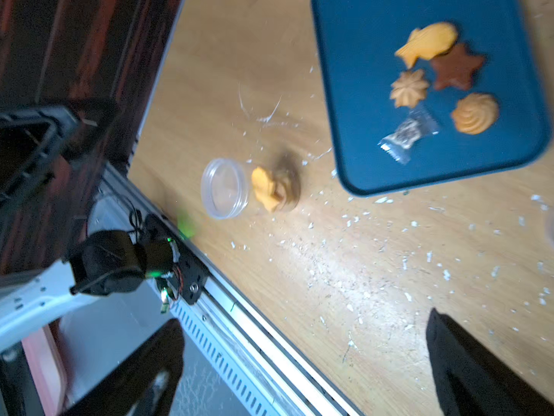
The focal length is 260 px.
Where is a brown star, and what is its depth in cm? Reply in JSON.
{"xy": [455, 65], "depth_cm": 27.8}
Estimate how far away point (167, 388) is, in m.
0.087
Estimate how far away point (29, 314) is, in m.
0.343
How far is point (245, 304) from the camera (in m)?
0.413
